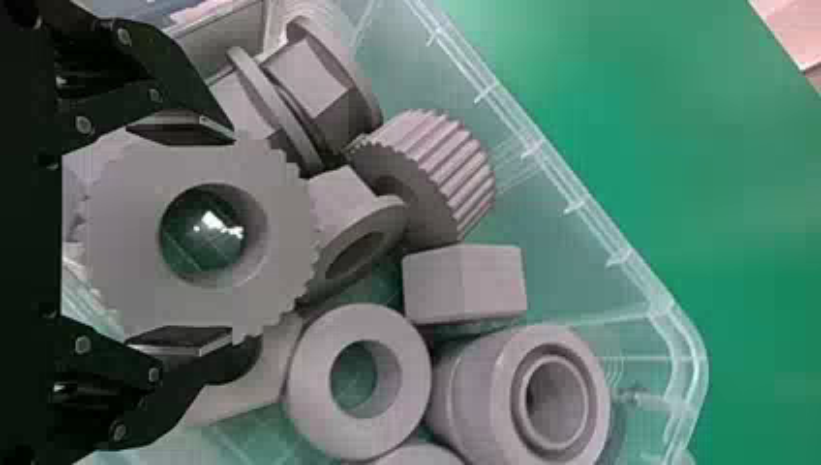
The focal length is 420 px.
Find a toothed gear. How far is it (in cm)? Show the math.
Position in the image: (421, 159)
Opposite edges: (392, 119), (469, 230)
Size in the image = √((469 − 392)² + (230 − 119)²) = 135 px
Real size ≈ 9.4 cm
Depth = focal length × real size / size in the image = 420 × 9.4 / 135 = 29.2 cm
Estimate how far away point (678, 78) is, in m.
0.64
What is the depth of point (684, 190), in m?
0.56
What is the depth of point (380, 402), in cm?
29.3
